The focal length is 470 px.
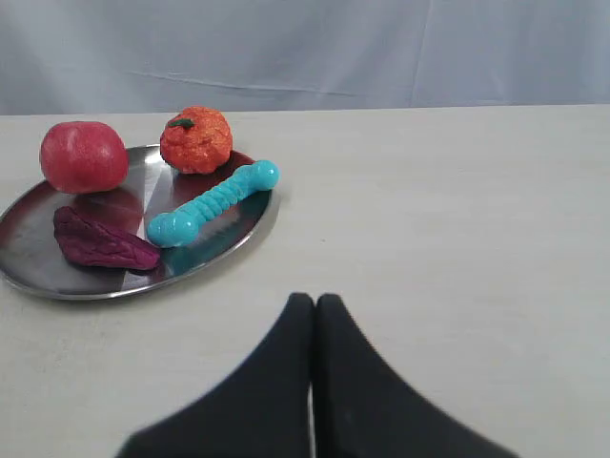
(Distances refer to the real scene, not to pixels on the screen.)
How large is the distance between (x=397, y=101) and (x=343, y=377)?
1034mm

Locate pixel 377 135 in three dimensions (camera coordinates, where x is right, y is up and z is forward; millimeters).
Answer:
(95, 94, 604)

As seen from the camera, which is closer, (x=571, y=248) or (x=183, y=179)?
(x=571, y=248)

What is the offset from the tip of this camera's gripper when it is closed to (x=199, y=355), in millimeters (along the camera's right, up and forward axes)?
(-75, -69, 213)

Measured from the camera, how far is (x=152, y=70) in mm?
1104

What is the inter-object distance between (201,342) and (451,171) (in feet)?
1.077

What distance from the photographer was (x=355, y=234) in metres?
0.438

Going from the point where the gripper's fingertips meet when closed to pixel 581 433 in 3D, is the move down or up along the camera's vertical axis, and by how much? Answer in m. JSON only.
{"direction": "down", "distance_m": 0.096}

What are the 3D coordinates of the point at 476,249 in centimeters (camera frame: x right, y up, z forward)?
(15.0, -3.5, 41.1)

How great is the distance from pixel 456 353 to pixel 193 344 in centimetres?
18.4

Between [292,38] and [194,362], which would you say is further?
[292,38]

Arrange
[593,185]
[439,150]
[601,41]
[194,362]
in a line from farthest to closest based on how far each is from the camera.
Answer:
[601,41], [439,150], [593,185], [194,362]

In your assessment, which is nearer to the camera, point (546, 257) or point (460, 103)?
point (546, 257)

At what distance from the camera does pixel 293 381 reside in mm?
75

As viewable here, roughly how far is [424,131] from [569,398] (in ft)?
1.257

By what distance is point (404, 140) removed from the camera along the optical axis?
23.24 inches

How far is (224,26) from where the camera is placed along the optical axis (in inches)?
40.51

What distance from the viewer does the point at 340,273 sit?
1.295 ft

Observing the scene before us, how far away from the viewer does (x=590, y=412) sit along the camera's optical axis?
28.3cm

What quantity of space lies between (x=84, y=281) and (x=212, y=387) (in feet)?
0.523

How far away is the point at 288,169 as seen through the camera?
1.785ft

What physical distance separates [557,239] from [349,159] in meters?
0.235

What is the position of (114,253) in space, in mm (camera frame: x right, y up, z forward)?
(-160, -37, 400)

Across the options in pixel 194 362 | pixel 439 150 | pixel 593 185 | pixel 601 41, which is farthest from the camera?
pixel 601 41

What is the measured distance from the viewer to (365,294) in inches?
14.71

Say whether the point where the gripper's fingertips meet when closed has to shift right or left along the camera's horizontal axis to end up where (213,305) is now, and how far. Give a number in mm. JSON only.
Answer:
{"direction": "left", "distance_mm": 72}

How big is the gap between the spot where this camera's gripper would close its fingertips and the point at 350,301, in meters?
0.254
